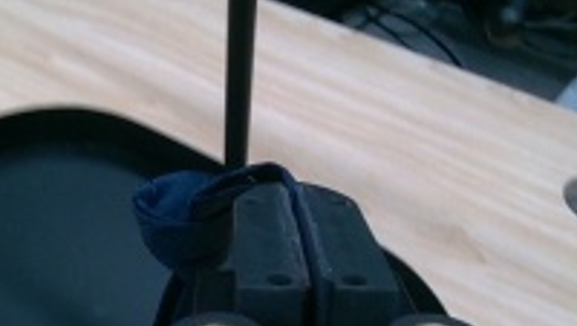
Q1. Farther one, pixel (160, 59) or pixel (390, 200)?
A1. It would be pixel (160, 59).

Q2. Farther one, pixel (238, 111) or pixel (514, 64)?
A2. It would be pixel (514, 64).

Q3. Farther one, pixel (99, 4) or pixel (307, 160)?
A3. It would be pixel (99, 4).

Q4. Depth to pixel (209, 73), please. Give it in millimeters.
A4. Approximately 454 mm.

Q5. distance from pixel (307, 160) to pixel (99, 4), in millimeters?
A5. That's roughly 248 mm.

Q6. How far is pixel (238, 111) away from pixel (160, 59), in millimeters?
A6. Around 199 mm.

